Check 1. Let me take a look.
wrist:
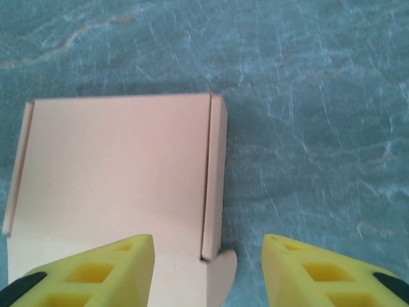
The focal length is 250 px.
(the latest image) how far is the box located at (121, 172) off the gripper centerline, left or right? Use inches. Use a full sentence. The arm's lateral step to align the jaws with the box located at (121, 172) is 2.2 inches to the left.
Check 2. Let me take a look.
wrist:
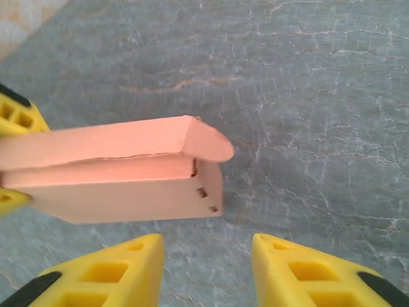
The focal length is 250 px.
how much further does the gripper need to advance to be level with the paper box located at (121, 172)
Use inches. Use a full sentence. The gripper's remaining advance to be level with the paper box located at (121, 172) is 2.1 inches.
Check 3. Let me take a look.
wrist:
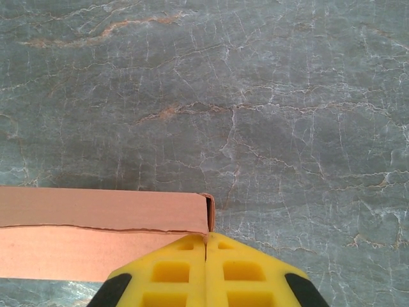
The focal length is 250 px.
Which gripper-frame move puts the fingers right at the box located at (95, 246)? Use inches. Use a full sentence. I can touch the box located at (95, 246) with my fingertips by moving 1.8 inches to the left, 0.2 inches down and 0.2 inches forward.
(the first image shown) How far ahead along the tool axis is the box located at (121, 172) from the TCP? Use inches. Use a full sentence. The axial distance from the jaws to the box located at (121, 172) is 2.9 inches.
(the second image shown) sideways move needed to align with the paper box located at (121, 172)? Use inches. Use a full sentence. Compared with the fingertips, the paper box located at (121, 172) sits off to the side by 2.0 inches to the left.
